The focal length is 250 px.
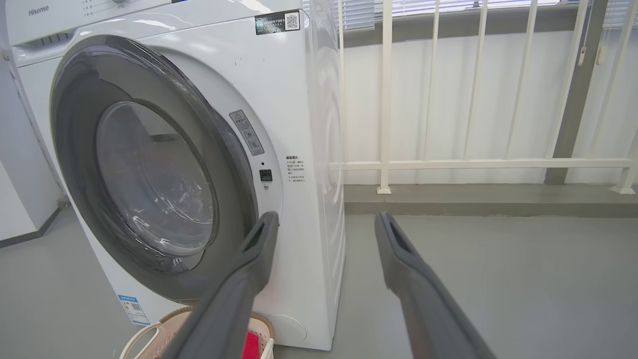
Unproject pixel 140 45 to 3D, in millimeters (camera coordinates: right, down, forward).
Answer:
(-264, -199, 357)

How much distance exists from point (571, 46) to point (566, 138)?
400mm

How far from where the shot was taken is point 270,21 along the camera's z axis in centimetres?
34.7

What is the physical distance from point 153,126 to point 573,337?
106.5cm

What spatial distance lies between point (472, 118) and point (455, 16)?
0.45 meters

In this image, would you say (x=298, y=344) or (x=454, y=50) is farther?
(x=454, y=50)

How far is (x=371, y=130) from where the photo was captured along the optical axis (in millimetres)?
1220

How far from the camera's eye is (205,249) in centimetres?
48.0

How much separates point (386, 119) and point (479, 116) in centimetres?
45.6

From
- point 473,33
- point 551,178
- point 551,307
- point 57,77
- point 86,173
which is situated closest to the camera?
point 57,77

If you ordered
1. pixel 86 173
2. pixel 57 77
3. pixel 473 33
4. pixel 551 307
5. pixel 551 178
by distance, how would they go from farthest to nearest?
1. pixel 551 178
2. pixel 473 33
3. pixel 551 307
4. pixel 86 173
5. pixel 57 77

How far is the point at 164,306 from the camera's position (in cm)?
61.1

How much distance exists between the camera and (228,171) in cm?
37.9

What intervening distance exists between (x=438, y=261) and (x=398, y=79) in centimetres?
81.0

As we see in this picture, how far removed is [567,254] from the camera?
31.99 inches

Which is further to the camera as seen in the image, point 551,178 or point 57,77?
point 551,178

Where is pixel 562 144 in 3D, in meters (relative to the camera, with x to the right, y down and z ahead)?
(1.143, -0.155, 1.084)

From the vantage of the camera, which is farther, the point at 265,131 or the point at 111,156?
the point at 111,156

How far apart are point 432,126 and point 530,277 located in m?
0.72

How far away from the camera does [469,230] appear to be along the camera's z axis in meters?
1.03

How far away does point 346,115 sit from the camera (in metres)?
1.20

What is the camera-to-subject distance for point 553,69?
1.02 meters

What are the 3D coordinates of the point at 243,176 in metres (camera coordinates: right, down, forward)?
(-0.116, -0.002, 0.389)
